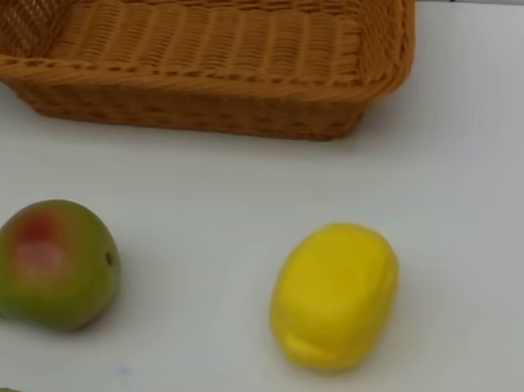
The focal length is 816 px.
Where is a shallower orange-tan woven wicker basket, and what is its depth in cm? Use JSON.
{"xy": [192, 103], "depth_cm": 53.4}
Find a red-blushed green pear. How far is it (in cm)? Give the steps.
Pixel: (39, 269)
Endpoints: (23, 321), (45, 200)
Apparent size = √((45 - 23)² + (321 - 200)²) = 123 px
True size ≈ 6.6 cm
Depth = focal length × true size / apparent size = 816 × 6.6 / 123 = 43.8 cm
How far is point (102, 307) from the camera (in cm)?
45.4
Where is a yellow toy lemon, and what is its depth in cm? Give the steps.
Pixel: (333, 296)
Endpoints: (309, 367), (356, 226)
Apparent size = √((356 - 309)² + (367 - 226)²) = 149 px
True size ≈ 7.8 cm
Depth = focal length × true size / apparent size = 816 × 7.8 / 149 = 42.7 cm
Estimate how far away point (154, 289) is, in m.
0.483
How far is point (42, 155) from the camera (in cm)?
56.9
